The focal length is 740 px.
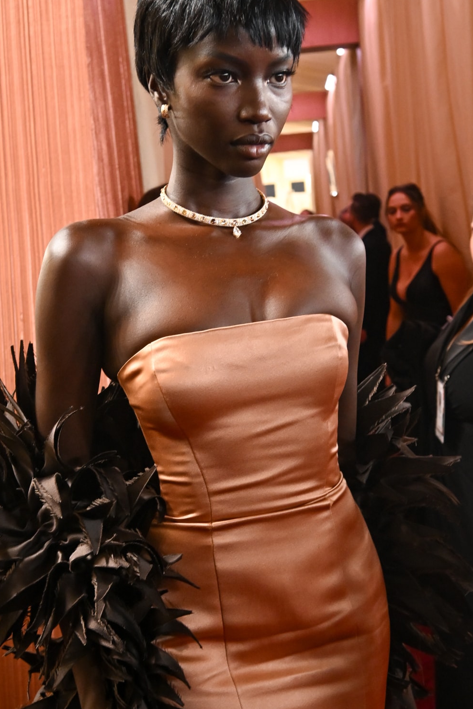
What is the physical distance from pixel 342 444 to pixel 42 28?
1007mm

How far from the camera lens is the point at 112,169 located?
5.62 ft

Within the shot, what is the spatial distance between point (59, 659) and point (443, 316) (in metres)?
1.38

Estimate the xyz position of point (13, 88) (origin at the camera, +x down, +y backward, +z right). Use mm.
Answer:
(-525, -1454, -441)

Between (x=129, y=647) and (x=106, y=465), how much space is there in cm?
23

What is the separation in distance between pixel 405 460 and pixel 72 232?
0.60 m

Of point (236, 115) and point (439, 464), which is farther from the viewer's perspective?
point (439, 464)

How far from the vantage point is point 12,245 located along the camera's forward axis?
4.80ft

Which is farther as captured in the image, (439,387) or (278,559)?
(439,387)

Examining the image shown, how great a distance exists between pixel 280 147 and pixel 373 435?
3.55 feet

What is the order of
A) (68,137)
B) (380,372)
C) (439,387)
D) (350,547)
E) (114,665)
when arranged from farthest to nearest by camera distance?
(439,387)
(68,137)
(380,372)
(350,547)
(114,665)

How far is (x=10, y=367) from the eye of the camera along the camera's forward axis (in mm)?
1491

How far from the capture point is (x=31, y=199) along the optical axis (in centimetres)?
146

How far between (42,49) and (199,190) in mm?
692

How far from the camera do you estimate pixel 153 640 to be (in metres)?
0.87

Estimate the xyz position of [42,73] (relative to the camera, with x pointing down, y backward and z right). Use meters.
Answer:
(-0.56, -1.47, -0.39)

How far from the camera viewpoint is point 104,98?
1637 mm

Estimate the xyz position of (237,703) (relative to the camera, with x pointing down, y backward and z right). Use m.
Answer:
(0.41, -0.88, 0.00)

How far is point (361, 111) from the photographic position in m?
2.02

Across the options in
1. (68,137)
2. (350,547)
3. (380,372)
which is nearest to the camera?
(350,547)

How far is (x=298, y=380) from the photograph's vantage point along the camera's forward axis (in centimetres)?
93

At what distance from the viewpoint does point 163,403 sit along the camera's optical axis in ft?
2.91

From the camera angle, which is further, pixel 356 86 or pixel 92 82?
pixel 356 86
